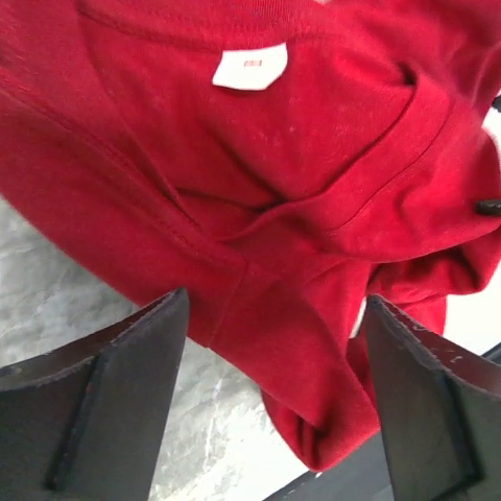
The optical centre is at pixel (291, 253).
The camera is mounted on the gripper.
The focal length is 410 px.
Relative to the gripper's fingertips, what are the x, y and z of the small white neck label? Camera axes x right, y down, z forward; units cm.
(-0.9, -8.6, 0.0)
